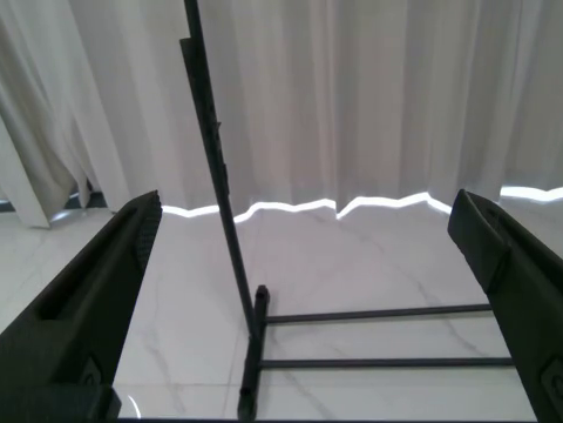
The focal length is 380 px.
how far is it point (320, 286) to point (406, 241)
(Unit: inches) About 14.4 in apart.
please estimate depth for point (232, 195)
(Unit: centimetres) 153.2 cm, roughly.
